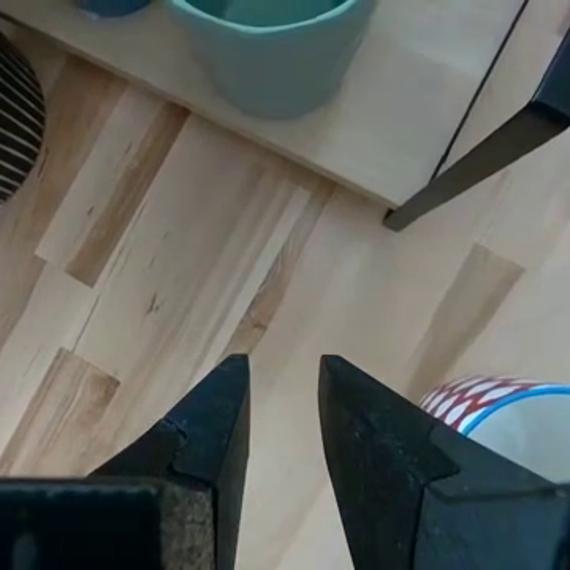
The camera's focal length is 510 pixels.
Question: If the wrist camera were aimed at the red-and-white checked mug @ x=554, y=426, which way should it pan to aim at the teal green mug @ x=274, y=46, left or right?
Answer: left

Question: Suppose a caption reads 'the red-and-white checked mug @ x=554, y=426 appears on the right side of the teal green mug @ x=274, y=46'. Is the caption in error?
Answer: no

